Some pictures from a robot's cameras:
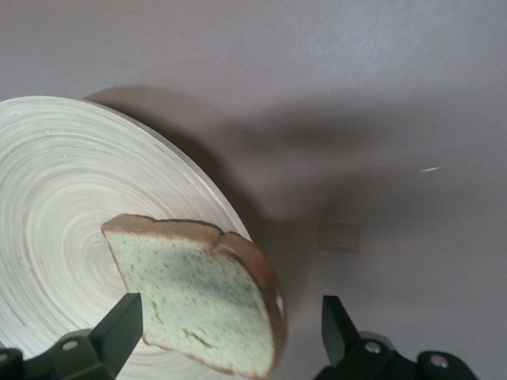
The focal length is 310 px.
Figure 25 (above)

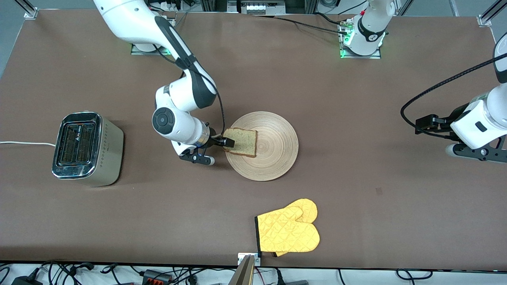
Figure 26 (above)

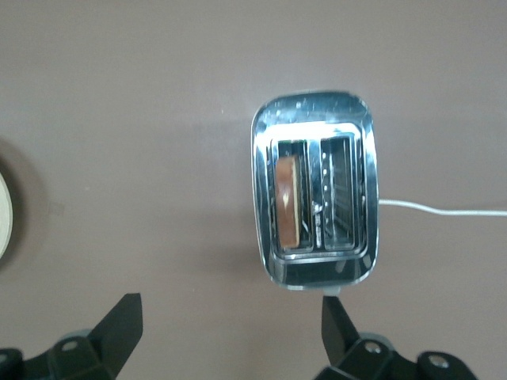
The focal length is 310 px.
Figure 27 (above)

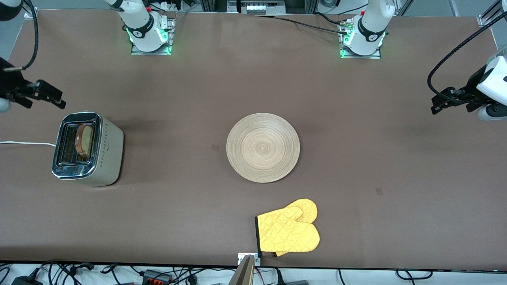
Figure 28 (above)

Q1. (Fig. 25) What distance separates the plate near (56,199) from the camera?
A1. around 0.253 meters

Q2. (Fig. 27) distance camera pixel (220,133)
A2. around 0.560 meters

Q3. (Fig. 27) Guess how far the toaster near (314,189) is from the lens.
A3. around 0.383 meters

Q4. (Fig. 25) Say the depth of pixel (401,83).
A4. around 0.177 meters

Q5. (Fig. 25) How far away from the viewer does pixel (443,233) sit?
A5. around 0.198 meters

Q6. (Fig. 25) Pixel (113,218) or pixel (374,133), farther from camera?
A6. pixel (113,218)

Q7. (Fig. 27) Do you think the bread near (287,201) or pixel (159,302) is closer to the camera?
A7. the bread near (287,201)

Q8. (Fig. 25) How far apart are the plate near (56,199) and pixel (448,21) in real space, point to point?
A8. around 0.300 meters

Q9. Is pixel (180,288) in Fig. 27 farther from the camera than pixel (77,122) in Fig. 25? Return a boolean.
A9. true

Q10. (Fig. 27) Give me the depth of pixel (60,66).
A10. around 0.556 meters

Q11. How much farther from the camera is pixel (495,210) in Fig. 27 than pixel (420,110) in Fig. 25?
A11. 0.383 meters

